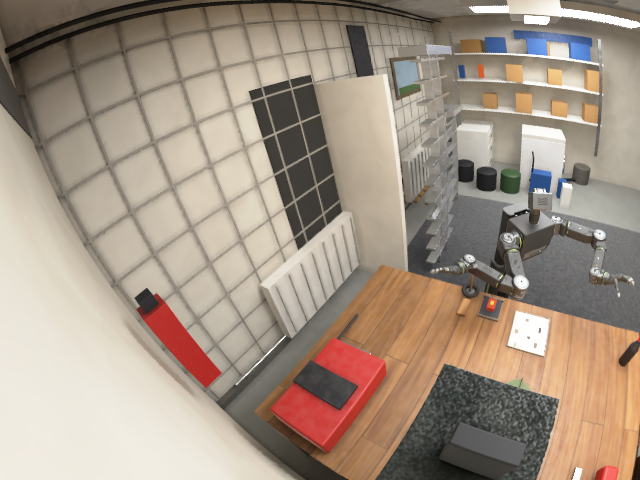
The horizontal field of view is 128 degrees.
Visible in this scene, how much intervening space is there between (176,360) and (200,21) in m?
2.353

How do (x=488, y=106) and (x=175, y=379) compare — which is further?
(x=488, y=106)

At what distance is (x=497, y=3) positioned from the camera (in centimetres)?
213.4

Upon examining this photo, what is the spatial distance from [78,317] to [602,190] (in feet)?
20.754

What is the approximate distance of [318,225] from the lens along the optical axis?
8.920 ft

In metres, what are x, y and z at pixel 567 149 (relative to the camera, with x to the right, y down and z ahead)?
(4.706, -1.721, 3.815)

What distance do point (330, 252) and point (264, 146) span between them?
119.3 centimetres

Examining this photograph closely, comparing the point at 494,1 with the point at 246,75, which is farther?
the point at 494,1

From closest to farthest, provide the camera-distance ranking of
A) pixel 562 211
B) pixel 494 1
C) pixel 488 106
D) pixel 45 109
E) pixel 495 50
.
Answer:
pixel 45 109
pixel 494 1
pixel 562 211
pixel 495 50
pixel 488 106

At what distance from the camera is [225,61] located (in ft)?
5.282

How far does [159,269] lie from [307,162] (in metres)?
1.493

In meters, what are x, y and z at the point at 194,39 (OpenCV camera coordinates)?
(-0.800, -1.277, 1.390)

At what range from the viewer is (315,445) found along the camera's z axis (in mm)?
1051

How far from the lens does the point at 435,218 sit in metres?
2.555

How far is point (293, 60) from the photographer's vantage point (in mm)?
2048

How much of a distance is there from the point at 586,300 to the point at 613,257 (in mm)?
1028

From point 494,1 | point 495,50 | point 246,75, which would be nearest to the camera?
point 246,75

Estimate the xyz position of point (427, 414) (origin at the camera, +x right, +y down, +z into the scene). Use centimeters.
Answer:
(10.3, 16.8, 22.7)

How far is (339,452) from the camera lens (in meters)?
1.021

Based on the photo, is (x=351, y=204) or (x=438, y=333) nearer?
(x=438, y=333)

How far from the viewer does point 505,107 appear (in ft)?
13.775

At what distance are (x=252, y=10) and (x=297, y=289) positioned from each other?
7.581 feet

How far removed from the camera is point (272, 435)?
1874 mm
